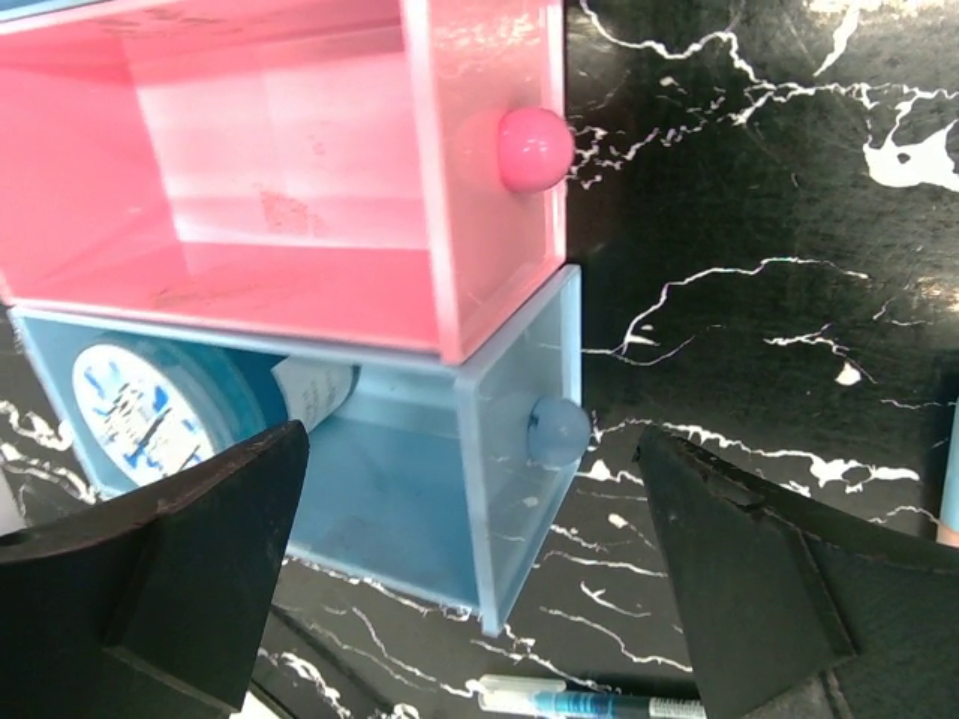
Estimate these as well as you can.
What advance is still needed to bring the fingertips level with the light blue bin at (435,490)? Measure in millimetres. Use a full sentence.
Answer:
The fingertips would draw level with the light blue bin at (435,490) after a forward move of 13 mm.
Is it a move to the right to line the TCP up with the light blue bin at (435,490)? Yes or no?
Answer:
No
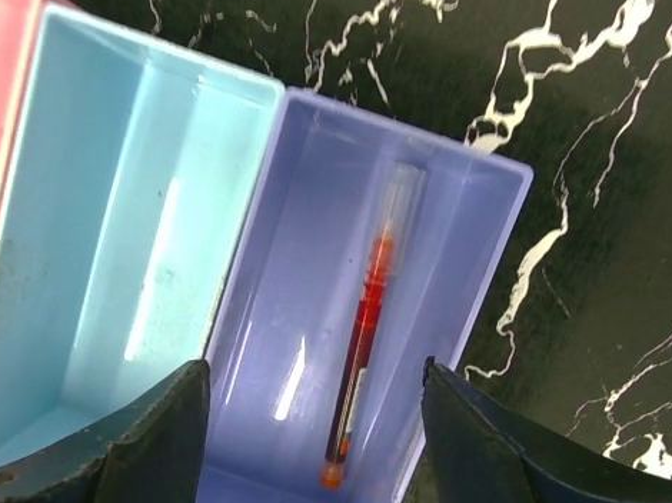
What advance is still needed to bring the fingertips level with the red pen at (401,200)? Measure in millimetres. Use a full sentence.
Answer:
The fingertips would draw level with the red pen at (401,200) after a forward move of 95 mm.
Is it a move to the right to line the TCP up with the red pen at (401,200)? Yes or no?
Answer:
Yes
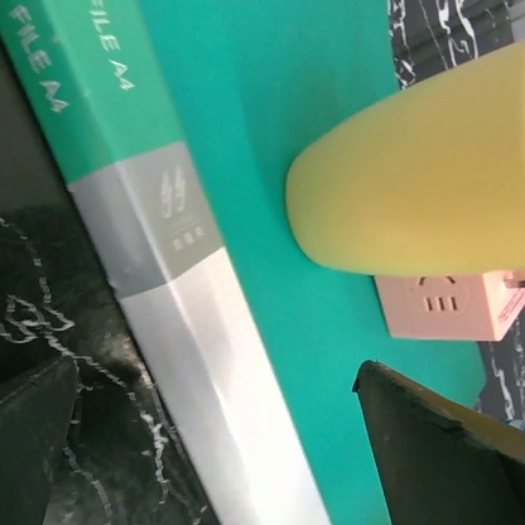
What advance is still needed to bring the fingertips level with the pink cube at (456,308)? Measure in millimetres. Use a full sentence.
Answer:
The fingertips would draw level with the pink cube at (456,308) after a forward move of 79 mm.
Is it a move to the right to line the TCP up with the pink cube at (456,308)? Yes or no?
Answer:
Yes
